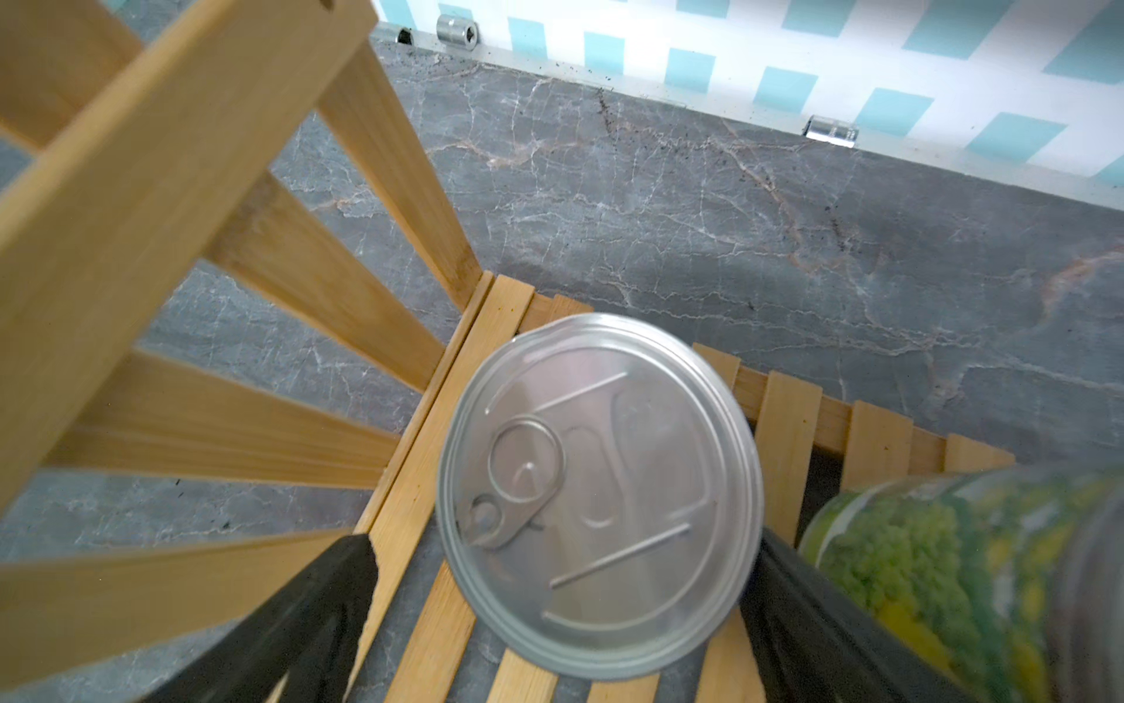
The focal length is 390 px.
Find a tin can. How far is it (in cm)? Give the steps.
Position in the image: (599, 479)
Opposite edges: (445, 549), (754, 446)
Size in pixels = √((754 - 445)² + (549 - 446)²) = 326 px
True size ≈ 7.6 cm
Depth = focal length · true size / size in pixels = 390 · 7.6 / 326 = 9.1 cm
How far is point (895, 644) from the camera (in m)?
0.061
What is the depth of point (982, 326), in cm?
17.6
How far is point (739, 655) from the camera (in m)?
0.129
